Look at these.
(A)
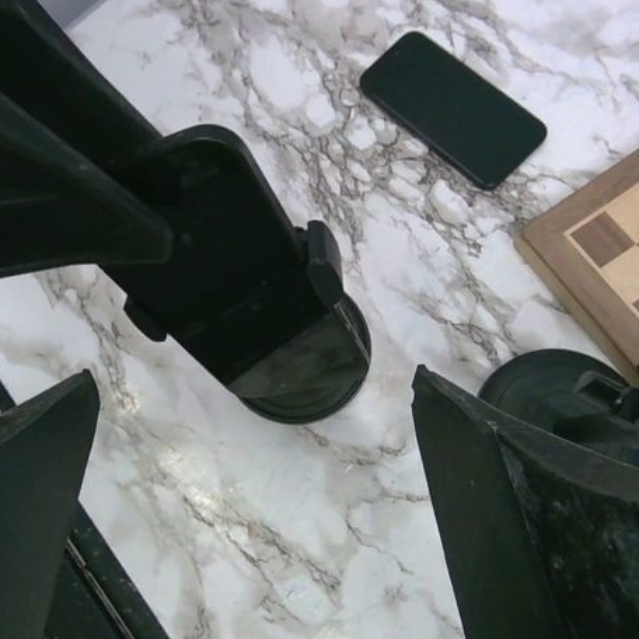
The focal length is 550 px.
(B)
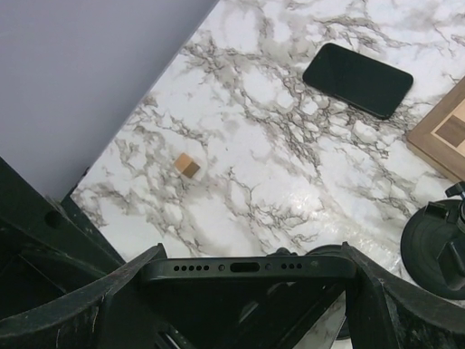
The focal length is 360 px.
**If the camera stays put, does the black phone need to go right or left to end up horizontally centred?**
Left.

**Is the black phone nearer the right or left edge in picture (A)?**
Right.

